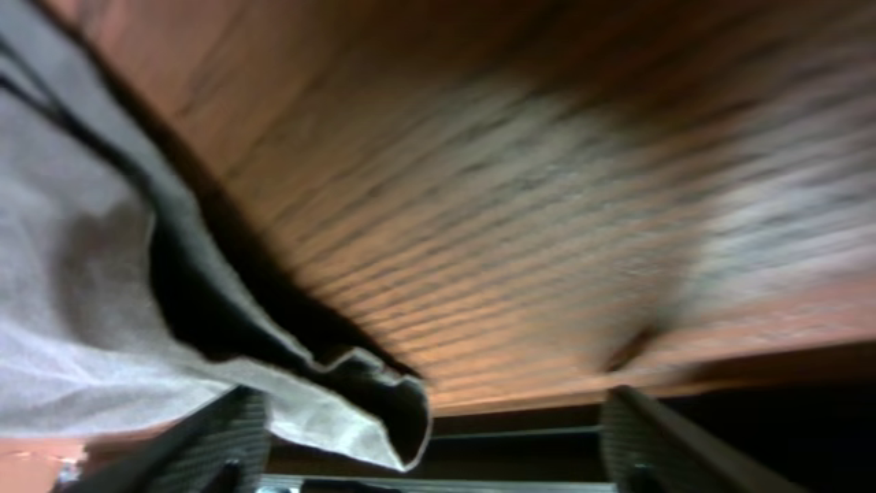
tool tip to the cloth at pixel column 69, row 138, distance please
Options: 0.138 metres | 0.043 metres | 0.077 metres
0.077 metres
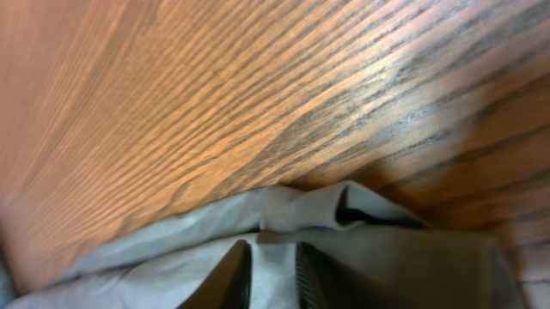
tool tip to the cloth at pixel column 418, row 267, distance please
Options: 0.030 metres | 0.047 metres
0.047 metres
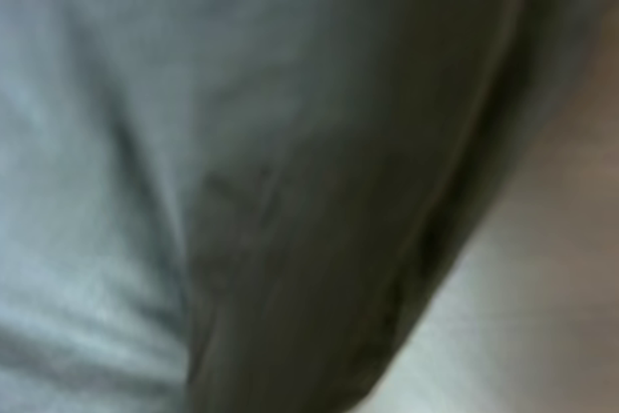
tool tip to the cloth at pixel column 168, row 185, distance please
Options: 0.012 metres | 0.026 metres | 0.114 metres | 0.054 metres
0.054 metres
